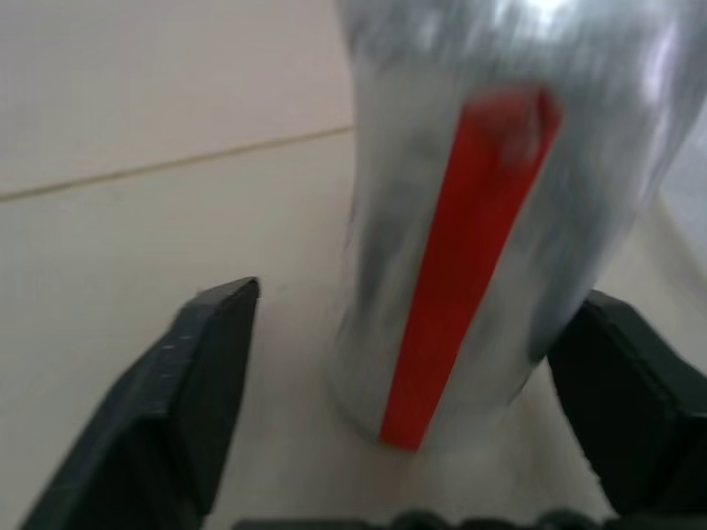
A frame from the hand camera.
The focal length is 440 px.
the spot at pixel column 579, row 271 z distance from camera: 61 millimeters
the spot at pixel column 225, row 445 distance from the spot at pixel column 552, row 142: 67 millimeters
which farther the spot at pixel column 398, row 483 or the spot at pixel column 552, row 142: The spot at pixel column 398, row 483
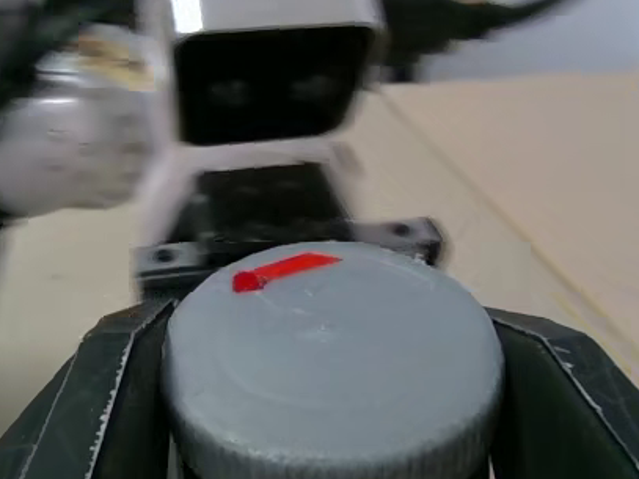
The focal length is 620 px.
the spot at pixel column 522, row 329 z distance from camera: 84 millimeters
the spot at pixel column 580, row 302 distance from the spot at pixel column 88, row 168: 332 millimeters
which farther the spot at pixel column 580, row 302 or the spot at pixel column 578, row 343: The spot at pixel column 580, row 302
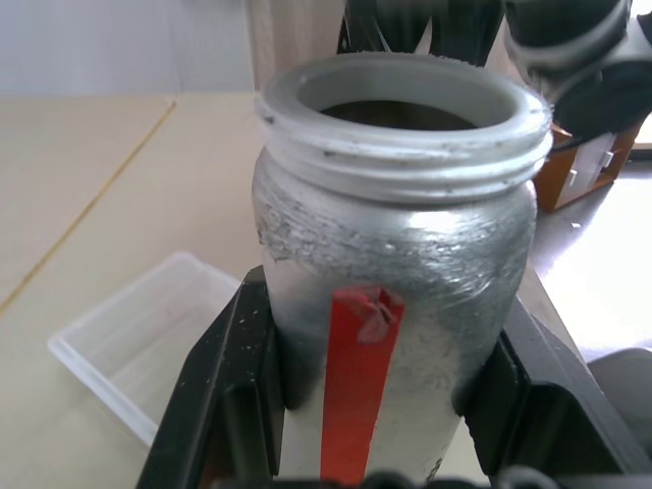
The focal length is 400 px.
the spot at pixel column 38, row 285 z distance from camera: 300 millimeters
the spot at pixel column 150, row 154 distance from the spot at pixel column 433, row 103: 471 millimeters
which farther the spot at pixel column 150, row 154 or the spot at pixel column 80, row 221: The spot at pixel column 150, row 154
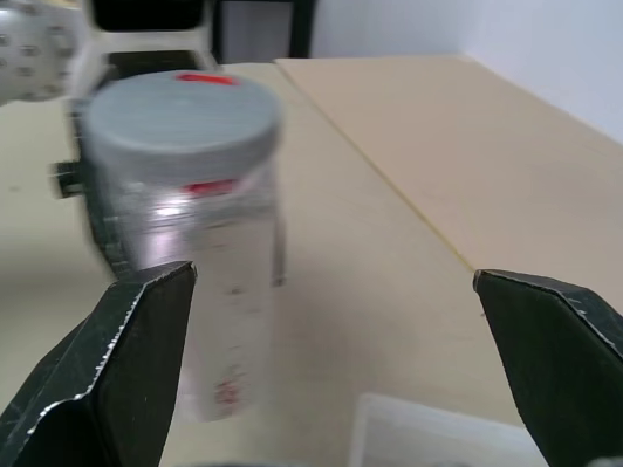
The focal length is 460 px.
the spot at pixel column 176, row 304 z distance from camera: 90 millimeters
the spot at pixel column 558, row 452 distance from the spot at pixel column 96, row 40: 173 millimeters
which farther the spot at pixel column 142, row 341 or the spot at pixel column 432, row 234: The spot at pixel column 432, row 234
